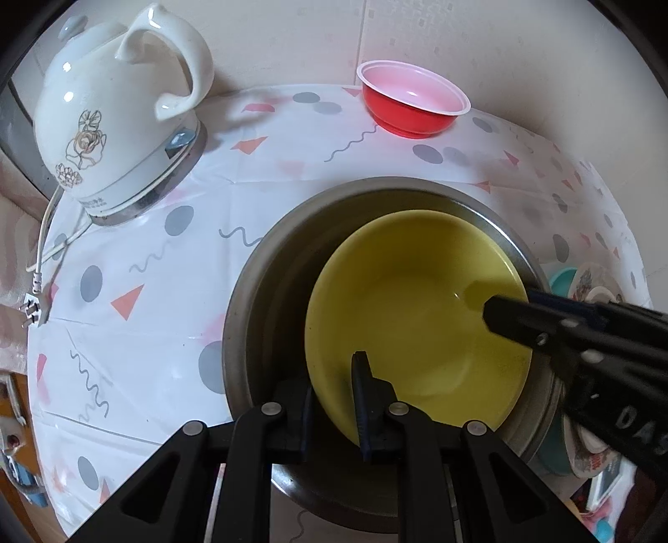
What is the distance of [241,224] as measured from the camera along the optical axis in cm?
16.3

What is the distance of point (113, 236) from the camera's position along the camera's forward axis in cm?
15.8

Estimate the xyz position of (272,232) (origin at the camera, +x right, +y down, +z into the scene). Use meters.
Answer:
(-0.026, -0.025, 0.109)

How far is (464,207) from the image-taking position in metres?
0.122

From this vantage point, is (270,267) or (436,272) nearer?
(270,267)

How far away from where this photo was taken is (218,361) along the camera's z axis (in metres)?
0.133

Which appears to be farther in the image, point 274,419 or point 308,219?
point 308,219

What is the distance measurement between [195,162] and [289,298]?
17.2 centimetres

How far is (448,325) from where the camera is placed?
0.137 m

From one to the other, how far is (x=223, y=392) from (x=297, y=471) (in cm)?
7.0

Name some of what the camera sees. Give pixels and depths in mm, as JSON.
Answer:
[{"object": "steel bowl", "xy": [259, 271], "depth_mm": 103}]

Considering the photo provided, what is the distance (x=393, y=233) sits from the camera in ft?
0.381

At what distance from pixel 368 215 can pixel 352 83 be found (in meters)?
0.251

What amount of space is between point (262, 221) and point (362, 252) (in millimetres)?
85

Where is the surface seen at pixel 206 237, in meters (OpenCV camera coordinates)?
(-0.085, -0.035, 0.159)

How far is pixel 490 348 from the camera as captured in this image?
4.73 inches

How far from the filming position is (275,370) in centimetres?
10.3

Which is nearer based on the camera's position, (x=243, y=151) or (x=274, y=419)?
(x=274, y=419)
